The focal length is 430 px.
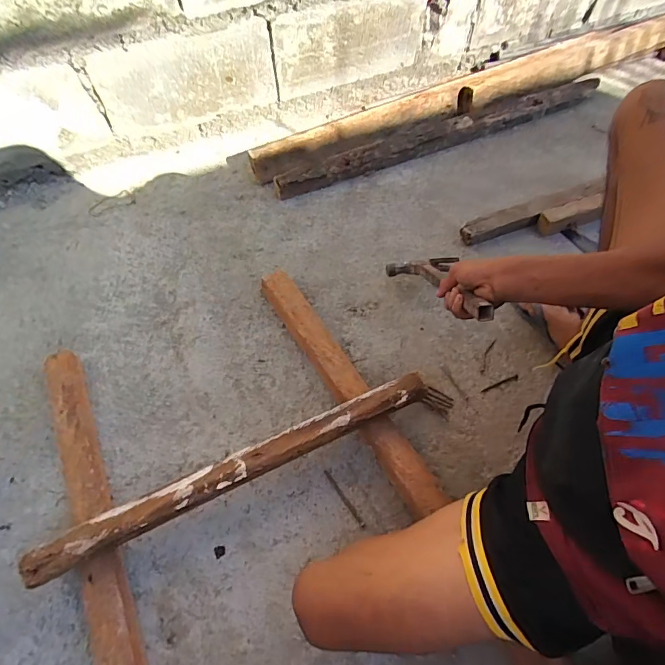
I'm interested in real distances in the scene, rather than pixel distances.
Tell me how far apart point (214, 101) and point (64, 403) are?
2.486ft

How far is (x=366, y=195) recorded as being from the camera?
0.984 metres

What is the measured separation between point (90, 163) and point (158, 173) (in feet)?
0.498

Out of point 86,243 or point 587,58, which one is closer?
point 86,243

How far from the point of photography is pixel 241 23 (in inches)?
36.07

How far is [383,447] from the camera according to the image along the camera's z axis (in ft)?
2.239

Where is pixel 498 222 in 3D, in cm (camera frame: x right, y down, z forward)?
(34.7, -23.1, 90.4)

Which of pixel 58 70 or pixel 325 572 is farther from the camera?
pixel 58 70

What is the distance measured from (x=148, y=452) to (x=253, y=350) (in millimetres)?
247

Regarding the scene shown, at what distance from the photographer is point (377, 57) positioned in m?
1.073

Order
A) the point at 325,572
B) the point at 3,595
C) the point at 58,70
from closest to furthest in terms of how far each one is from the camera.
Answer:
the point at 325,572 < the point at 3,595 < the point at 58,70

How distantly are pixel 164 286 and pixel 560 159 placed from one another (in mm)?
955

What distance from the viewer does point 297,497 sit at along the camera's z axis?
2.258 feet

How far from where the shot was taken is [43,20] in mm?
816

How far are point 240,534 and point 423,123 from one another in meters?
0.987

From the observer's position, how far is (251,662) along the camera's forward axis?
23.29 inches

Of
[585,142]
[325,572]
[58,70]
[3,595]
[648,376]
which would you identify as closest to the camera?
[648,376]

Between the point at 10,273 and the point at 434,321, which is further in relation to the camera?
the point at 10,273

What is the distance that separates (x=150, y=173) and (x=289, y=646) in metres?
1.064

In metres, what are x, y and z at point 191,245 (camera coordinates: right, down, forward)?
(-0.305, -0.189, 0.934)

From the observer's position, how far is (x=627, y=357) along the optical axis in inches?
13.58

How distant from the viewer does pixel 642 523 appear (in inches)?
12.78

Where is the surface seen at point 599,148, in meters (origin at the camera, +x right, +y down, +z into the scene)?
(0.633, -0.437, 1.026)
